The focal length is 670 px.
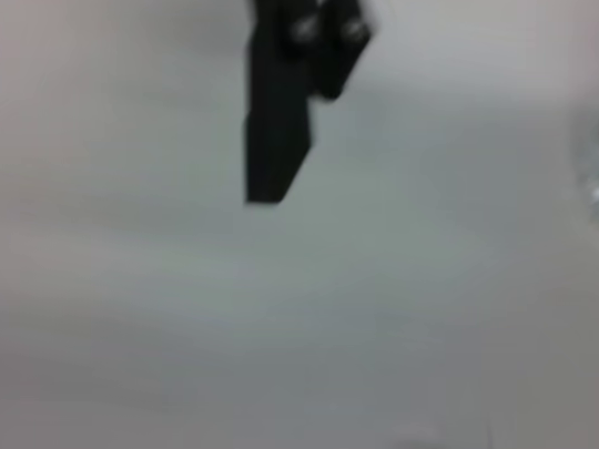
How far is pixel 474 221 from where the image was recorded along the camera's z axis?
0.881 ft

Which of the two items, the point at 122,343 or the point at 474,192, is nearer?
the point at 122,343

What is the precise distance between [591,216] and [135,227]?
0.596ft

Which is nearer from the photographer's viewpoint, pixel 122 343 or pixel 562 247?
pixel 122 343

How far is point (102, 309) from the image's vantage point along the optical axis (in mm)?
241

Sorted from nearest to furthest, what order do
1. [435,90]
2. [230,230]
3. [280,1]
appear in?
1. [280,1]
2. [230,230]
3. [435,90]

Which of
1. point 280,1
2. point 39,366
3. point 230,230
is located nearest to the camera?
point 280,1

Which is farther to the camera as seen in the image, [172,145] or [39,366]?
[172,145]

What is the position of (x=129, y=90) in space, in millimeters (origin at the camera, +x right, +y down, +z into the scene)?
(-72, -57, 288)

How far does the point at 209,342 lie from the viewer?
0.24 metres

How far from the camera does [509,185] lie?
278mm

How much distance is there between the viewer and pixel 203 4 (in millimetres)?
315

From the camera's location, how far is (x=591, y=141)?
267mm

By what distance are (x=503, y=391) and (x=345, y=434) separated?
58 millimetres

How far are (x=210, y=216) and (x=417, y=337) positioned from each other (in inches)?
3.59

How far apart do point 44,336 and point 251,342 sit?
0.232 feet

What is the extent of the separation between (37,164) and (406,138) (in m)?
0.15

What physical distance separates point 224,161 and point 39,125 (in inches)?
3.00

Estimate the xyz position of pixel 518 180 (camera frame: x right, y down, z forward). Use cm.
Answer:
(9.1, -1.9, 27.9)

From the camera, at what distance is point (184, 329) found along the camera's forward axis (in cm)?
23.9

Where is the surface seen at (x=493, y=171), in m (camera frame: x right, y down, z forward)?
(0.081, -0.022, 0.281)

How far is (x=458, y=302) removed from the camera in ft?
0.82

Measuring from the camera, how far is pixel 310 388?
0.23 m
